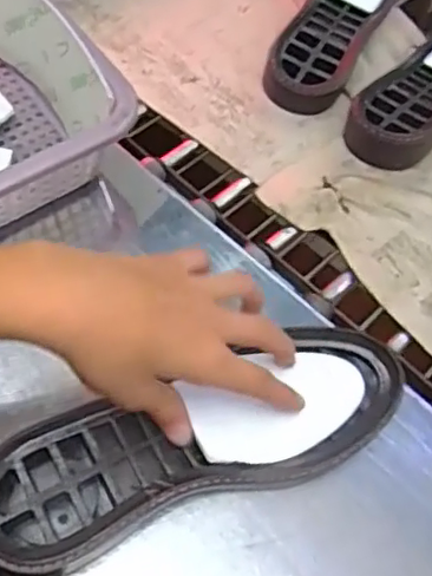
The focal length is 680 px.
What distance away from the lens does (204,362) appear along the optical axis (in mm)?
357

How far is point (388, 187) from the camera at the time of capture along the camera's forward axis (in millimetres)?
560

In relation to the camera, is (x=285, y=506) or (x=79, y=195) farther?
(x=79, y=195)

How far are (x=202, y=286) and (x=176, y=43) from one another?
32.7 centimetres

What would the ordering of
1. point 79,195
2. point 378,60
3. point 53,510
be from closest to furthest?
point 53,510, point 79,195, point 378,60

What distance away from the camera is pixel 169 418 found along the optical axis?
39.2 centimetres

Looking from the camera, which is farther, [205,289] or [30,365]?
[30,365]

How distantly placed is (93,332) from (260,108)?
0.351m

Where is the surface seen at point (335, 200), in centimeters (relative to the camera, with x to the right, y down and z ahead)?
(9.7, -7.2, 55.4)

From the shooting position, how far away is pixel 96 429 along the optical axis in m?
0.396

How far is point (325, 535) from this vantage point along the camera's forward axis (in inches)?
16.14

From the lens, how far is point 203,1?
654mm

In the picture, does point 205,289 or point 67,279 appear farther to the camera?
point 205,289

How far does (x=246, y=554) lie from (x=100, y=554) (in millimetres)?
81

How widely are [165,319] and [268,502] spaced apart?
138mm

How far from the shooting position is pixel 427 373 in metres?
0.494

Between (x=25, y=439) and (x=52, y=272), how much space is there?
0.118m

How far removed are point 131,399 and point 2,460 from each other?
0.080 meters

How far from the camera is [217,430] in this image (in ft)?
1.336

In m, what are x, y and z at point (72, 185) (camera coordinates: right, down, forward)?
(-0.103, -0.074, 0.480)

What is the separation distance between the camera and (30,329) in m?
0.303

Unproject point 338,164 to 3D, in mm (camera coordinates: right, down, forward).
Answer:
(102, -104, 568)

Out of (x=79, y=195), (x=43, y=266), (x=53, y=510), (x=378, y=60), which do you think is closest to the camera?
(x=43, y=266)
